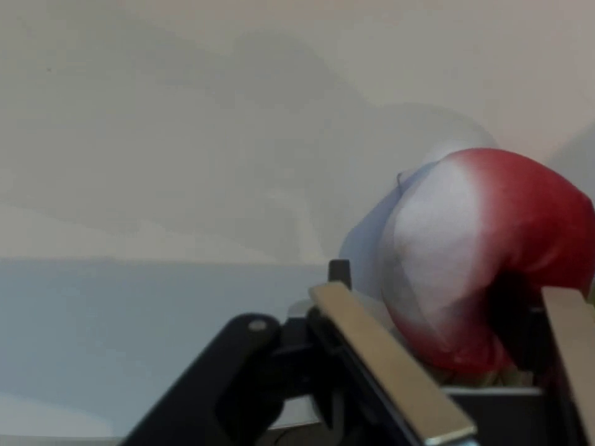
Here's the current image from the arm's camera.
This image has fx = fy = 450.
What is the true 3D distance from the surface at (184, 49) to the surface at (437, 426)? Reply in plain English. 13.4 centimeters or so.
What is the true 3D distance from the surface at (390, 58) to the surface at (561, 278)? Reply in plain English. 10.5 centimeters or so.
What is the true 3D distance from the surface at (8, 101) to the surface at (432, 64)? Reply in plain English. 14.1 centimeters or so.
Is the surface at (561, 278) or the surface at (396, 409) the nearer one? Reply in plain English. The nearer one is the surface at (396, 409).
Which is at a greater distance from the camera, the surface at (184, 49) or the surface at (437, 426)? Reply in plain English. That's the surface at (184, 49).
